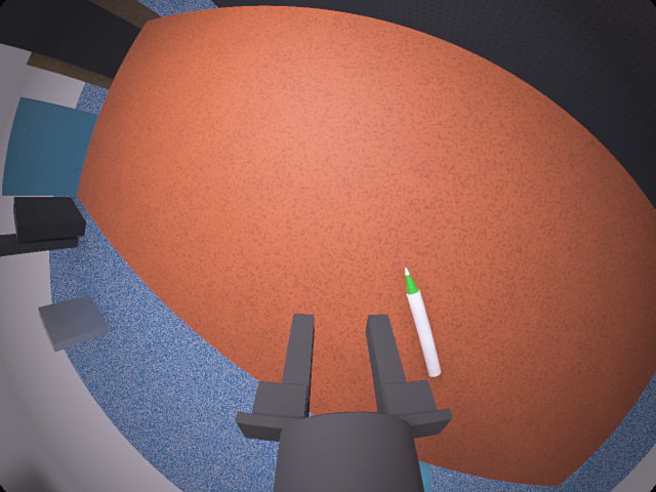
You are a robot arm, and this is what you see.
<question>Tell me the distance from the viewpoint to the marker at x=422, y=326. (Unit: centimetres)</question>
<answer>24.4</answer>
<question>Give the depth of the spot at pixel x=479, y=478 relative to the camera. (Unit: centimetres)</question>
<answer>97.6</answer>
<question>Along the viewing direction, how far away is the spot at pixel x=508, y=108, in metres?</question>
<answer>0.208</answer>
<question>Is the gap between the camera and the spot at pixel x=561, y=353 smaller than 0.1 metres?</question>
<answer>no</answer>
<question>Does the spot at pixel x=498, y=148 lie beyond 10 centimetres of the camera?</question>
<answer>yes</answer>
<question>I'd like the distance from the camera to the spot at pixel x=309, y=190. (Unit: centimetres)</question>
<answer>27.8</answer>
